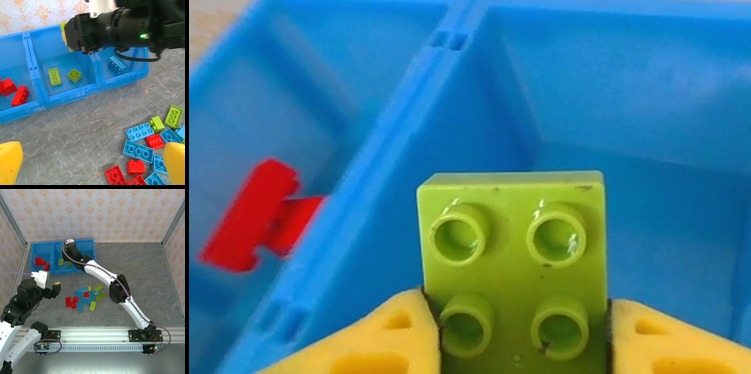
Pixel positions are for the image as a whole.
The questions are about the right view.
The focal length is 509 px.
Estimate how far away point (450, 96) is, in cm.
22.8
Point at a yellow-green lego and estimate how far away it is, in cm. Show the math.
Position in the image: (517, 271)
Edge pixels: (434, 315), (607, 309)
Size in the image = sqrt((607 - 434)^2 + (315 - 309)^2) = 173 px
True size ≈ 2.9 cm
Distance from the camera = focal length * true size / size in the image = 509 * 2.9 / 173 = 8.5 cm
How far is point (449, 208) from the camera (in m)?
0.09
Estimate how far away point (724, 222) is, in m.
0.27
